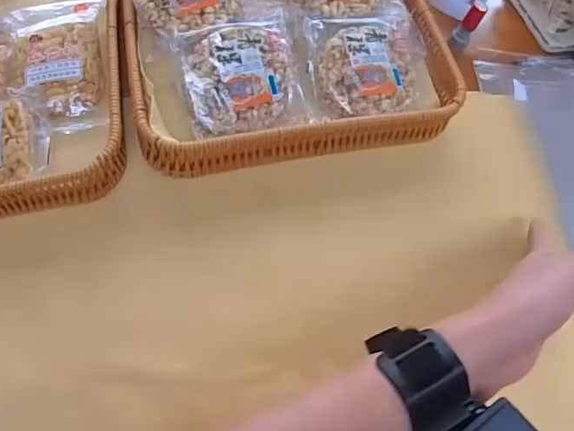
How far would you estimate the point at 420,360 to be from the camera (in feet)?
0.78

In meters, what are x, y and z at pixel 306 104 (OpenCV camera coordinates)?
(0.013, -0.082, 0.388)

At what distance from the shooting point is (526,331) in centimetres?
25.2

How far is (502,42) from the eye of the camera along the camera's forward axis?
1.653 feet

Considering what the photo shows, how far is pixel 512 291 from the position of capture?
0.26 m

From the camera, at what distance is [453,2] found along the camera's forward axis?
1.542 feet

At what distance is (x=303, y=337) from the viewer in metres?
0.34

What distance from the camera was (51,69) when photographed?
358 mm

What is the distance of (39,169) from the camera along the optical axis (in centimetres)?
33.4

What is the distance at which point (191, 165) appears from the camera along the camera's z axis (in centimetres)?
36.2
